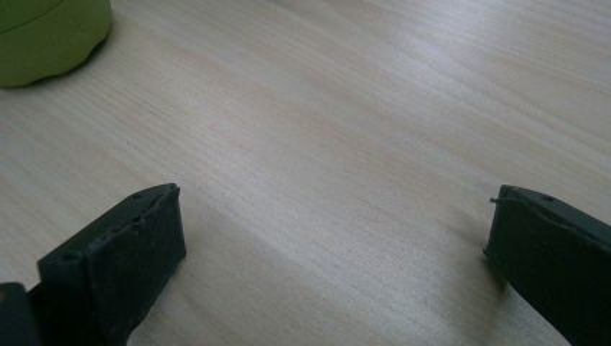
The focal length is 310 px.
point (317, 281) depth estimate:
9.4 centimetres.
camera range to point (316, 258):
9.7 centimetres.
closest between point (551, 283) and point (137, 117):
Point (551, 283).
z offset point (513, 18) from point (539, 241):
8.1 centimetres.
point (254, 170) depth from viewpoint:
11.0 centimetres.
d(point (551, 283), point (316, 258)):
5.8 centimetres.
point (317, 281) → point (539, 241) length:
5.7 centimetres.
